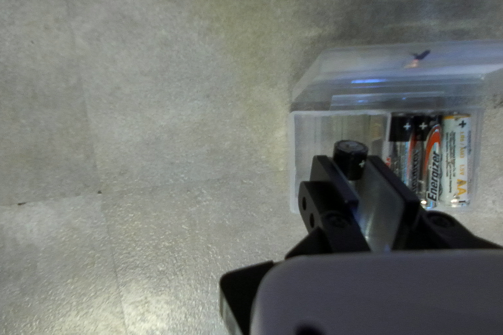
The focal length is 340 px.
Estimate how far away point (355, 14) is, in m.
0.195
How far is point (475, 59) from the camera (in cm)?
12.1
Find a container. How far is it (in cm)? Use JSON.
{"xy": [294, 160], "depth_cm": 20.9}
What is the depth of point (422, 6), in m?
0.193
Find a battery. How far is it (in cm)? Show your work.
Pixel: (351, 153)
Endpoints: (333, 155), (364, 163)
Size in the image = sqrt((364 - 333)^2 + (163 - 155)^2) = 32 px
True size: about 1.3 cm
Distance from the camera = focal length * true size / size in the image = 340 * 1.3 / 32 = 13.8 cm
